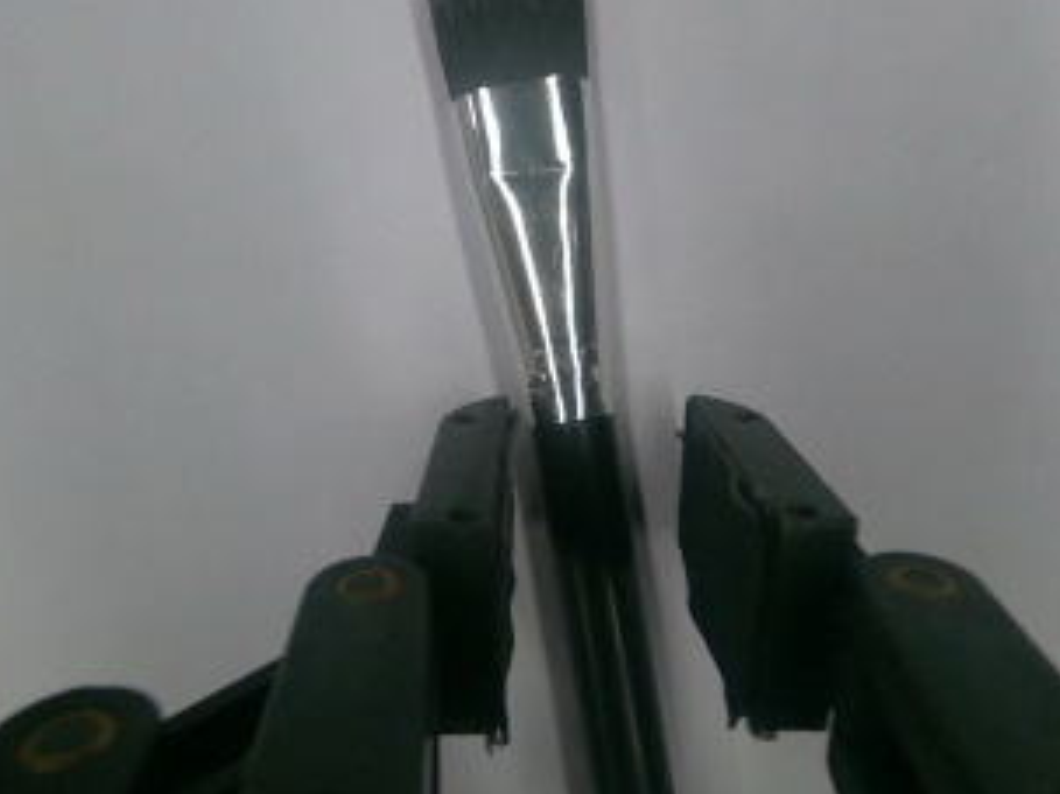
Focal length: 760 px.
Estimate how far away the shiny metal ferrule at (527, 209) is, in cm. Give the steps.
Physical span ≈ 4.0 cm
Opposite edges: (518, 84), (543, 422)
Span in pixels = √((543 − 518)² + (422 − 84)²) = 339 px
Depth = focal length × physical span ÷ span in pixels = 760 × 4.0 ÷ 339 = 9.0 cm
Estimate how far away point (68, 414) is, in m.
0.12
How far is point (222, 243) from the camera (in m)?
0.11
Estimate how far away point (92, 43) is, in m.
0.11
